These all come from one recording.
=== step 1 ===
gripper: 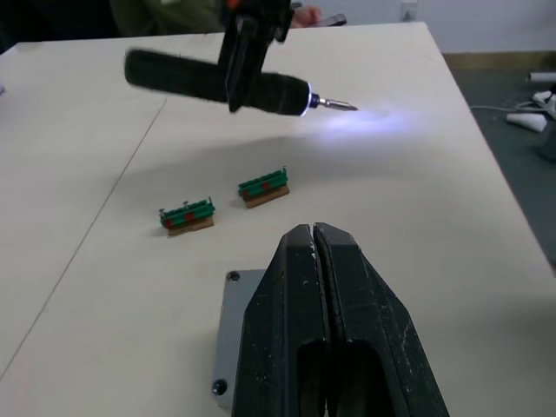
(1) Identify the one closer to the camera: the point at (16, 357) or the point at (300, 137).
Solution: the point at (16, 357)
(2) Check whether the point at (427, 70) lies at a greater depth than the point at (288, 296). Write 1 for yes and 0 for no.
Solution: 1
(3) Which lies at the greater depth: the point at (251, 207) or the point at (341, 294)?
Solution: the point at (251, 207)
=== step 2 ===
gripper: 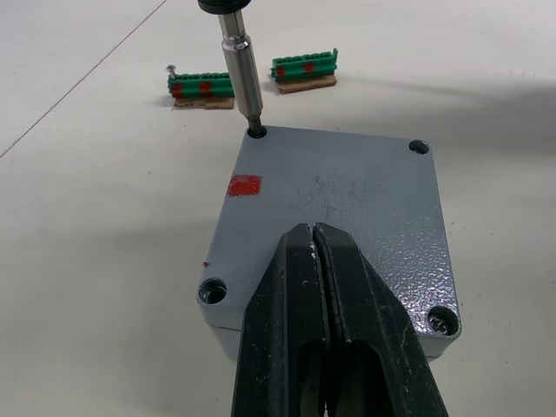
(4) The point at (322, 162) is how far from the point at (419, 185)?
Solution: 1.3 in
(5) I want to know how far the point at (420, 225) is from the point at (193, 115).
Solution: 6.6 in
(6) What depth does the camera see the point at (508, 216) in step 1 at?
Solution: 10.6 in
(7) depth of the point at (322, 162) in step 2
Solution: 4.7 in
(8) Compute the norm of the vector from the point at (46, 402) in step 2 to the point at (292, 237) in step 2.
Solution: 4.2 in
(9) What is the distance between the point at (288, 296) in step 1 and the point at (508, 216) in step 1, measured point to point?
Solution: 10.7 in
